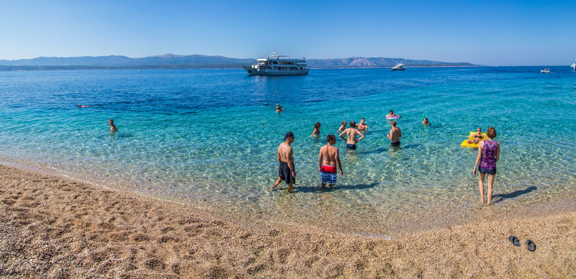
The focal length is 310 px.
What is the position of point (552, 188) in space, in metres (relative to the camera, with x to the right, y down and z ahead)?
(7.39, 1.37, 8.55)

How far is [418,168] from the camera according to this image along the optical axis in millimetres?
10477

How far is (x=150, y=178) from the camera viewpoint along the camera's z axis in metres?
9.83

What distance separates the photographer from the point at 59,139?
49.7 ft

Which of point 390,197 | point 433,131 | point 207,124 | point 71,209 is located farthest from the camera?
point 207,124

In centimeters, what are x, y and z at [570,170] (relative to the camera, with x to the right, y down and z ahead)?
(906, 101, 981)

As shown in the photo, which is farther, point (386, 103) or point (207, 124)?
point (386, 103)

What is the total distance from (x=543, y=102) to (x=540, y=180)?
82.0ft

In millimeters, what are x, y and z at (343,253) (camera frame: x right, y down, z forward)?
(1008, 2052, 5512)

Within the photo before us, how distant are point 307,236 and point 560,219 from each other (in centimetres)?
546

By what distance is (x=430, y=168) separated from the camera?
10445mm

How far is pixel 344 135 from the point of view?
15.2 meters

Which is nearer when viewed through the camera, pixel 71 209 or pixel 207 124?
pixel 71 209

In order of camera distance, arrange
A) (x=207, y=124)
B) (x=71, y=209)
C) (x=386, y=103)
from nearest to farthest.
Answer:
(x=71, y=209)
(x=207, y=124)
(x=386, y=103)

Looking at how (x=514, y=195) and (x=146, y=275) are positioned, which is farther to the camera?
(x=514, y=195)

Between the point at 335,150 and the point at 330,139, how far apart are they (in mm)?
360

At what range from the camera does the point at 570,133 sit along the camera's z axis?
595 inches

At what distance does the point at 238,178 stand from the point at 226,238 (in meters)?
3.85

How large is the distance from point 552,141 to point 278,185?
12.9 m

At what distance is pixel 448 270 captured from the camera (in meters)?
5.00

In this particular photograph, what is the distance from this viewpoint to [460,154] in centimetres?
1199

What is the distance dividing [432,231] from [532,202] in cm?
344

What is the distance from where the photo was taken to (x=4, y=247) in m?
4.80
